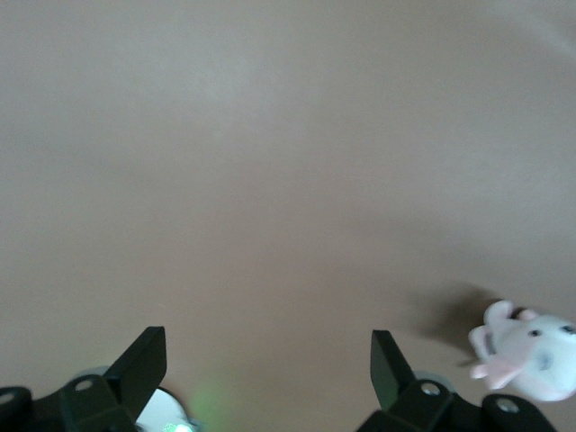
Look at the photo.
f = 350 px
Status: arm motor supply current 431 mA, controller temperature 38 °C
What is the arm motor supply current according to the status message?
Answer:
The arm motor supply current is 431 mA.
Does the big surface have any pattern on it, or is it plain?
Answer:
Plain, with no clear pattern
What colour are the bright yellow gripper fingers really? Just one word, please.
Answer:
Black
What distance separates the puppy at [527, 353] from the camera in millimetres? Just the number.
Answer:
504
Which is farther out, the point at [67, 404] or the point at [22, 373]?
Answer:
point at [22, 373]
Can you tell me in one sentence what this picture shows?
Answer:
Two black gripper fingers reach over a plain greyish-beige surface, with a white stuffed animal at the lower right and a white object with a greenish glow partly hidden at the lower left.
Say the depth of the point at [412, 346]. (Unit: millimetres) Just the number.
Answer:
626
